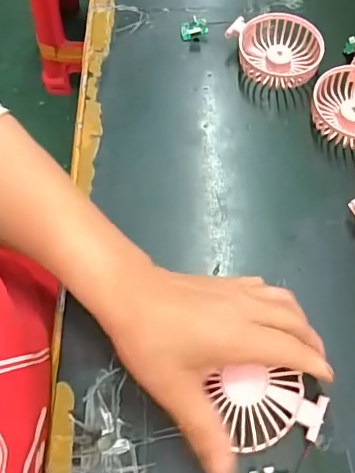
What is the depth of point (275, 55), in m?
0.473
